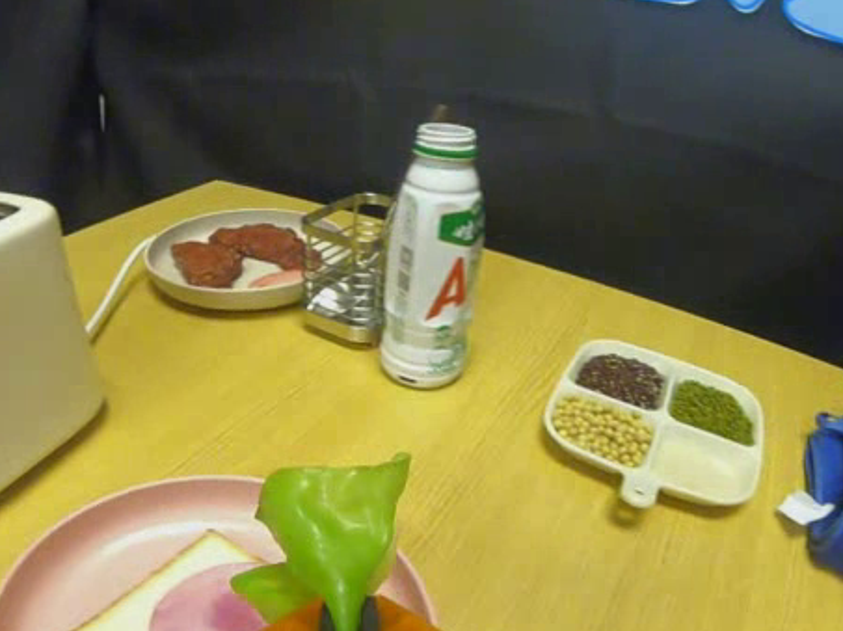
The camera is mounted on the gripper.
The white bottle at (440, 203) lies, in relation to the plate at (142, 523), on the right side of it in the image.
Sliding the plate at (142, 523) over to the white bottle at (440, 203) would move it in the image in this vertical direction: up.
